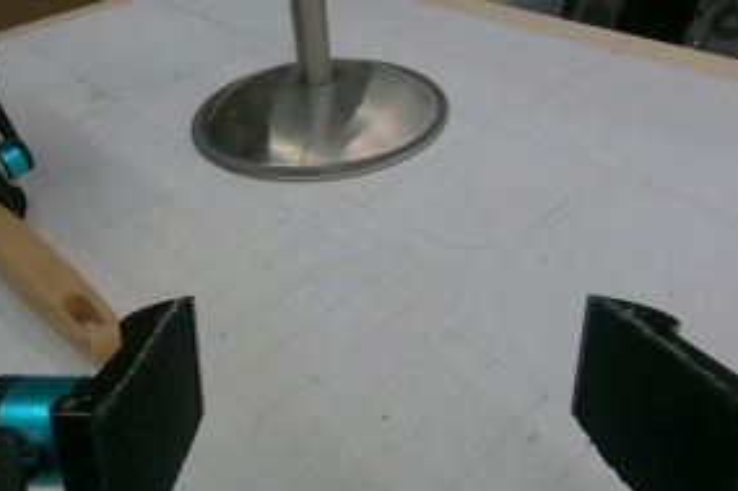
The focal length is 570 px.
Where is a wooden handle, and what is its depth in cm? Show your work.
Position in the image: (29, 266)
Edges: (18, 296), (58, 255)
Span in pixels = √((58 - 18)² + (296 - 255)²) = 57 px
Actual span ≈ 2.2 cm
Distance from the camera = focal length · actual span / span in pixels = 570 · 2.2 / 57 = 22.0 cm
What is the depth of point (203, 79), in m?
0.378
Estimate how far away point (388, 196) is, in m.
0.265
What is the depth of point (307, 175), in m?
0.279
